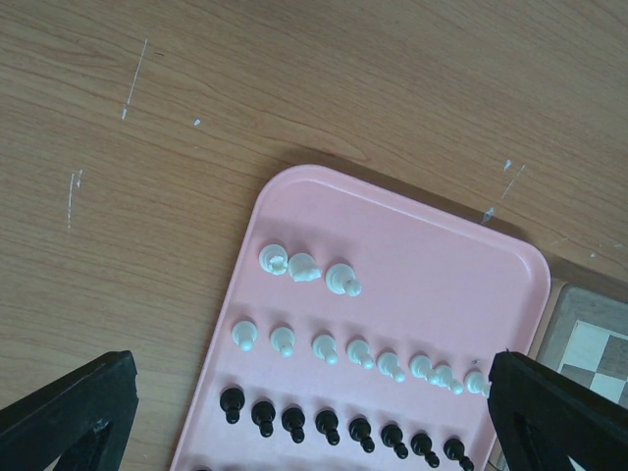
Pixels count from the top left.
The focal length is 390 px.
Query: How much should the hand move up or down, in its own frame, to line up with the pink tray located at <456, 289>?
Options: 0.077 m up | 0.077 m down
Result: 0.077 m down
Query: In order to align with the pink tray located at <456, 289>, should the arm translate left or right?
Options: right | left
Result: right
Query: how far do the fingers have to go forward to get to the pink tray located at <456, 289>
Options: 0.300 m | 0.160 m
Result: 0.160 m
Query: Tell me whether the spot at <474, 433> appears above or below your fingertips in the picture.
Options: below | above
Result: below
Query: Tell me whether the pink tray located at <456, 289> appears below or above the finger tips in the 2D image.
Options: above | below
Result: above
